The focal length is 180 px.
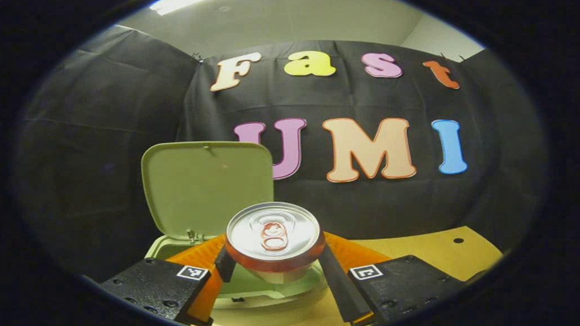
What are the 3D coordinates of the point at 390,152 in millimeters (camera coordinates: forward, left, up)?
(592, -383, 44)

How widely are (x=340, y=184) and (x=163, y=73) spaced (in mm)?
1016

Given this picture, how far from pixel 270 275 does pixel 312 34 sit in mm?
1203

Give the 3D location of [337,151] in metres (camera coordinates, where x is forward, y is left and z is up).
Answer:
(0.638, -0.177, 0.047)

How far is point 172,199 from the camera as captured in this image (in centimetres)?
21.0

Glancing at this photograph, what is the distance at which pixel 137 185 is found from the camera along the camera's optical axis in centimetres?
50.1

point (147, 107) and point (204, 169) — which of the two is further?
point (147, 107)

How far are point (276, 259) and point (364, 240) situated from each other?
73.8cm

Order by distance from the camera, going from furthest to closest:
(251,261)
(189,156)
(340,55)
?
(340,55)
(189,156)
(251,261)

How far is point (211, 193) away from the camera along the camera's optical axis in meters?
0.235

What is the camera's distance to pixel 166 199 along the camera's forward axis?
0.673 ft

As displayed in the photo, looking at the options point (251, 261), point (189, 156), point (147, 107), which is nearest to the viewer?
point (251, 261)

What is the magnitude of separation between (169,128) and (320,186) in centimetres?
75.2

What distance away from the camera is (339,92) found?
2.169 feet

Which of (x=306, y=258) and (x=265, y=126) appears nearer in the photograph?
(x=306, y=258)

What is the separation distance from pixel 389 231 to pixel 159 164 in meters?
0.817

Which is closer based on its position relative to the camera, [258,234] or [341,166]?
[258,234]

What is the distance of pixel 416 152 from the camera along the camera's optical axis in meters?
0.569

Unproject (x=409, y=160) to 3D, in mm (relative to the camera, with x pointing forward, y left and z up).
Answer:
(573, -468, 14)

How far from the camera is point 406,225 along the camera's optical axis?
586 millimetres

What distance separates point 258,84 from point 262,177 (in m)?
0.659

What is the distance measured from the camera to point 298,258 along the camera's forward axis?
96mm

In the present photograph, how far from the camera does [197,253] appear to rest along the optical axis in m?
0.093
